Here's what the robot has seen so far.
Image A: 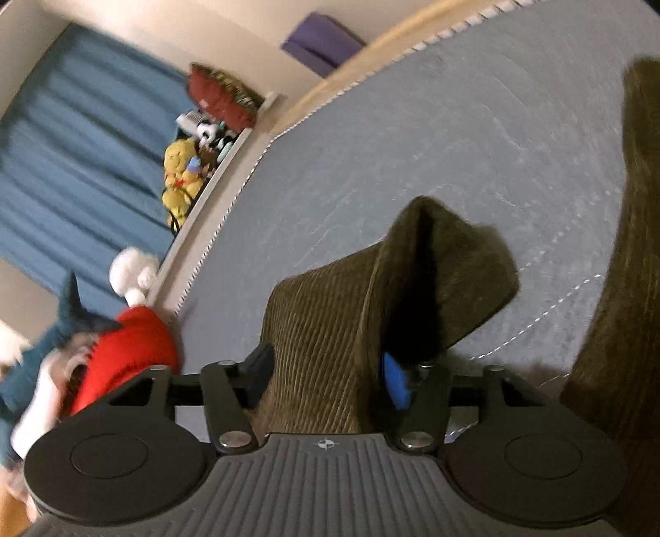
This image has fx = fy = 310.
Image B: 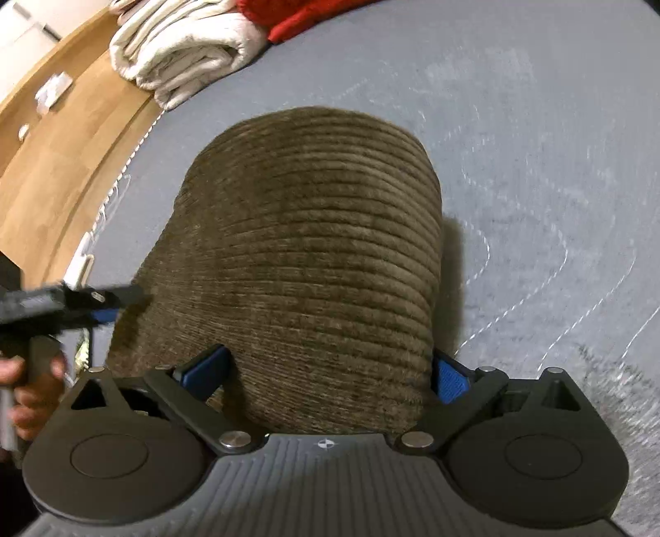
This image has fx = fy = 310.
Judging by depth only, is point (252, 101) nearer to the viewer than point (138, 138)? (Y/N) Y
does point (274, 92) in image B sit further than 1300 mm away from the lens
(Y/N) N
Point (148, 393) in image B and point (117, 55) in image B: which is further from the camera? Point (117, 55) in image B
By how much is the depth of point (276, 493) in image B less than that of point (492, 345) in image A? 78 mm
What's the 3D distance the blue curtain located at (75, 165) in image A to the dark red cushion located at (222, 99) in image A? Around 1168 mm
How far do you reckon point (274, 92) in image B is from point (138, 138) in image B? Around 715 mm
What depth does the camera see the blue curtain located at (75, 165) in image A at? Around 1336 mm
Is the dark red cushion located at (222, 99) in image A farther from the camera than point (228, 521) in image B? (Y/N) Y
